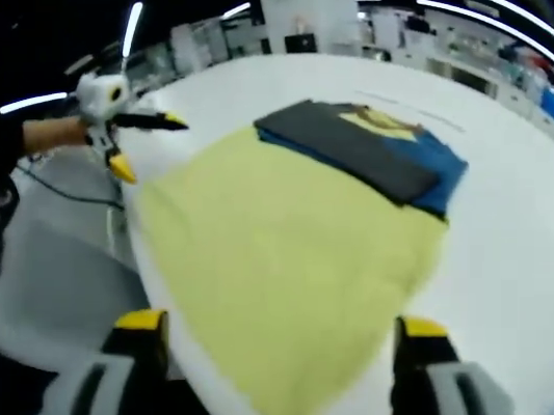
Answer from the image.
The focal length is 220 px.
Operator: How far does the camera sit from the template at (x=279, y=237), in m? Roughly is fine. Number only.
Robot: 0.21
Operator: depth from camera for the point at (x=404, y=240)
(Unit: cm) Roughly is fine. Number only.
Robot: 18
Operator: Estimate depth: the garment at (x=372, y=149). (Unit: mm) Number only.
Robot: 275
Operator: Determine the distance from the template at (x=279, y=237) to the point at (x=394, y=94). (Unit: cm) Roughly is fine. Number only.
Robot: 50
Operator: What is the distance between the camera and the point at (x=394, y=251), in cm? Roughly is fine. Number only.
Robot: 17
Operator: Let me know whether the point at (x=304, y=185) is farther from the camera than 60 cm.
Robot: no
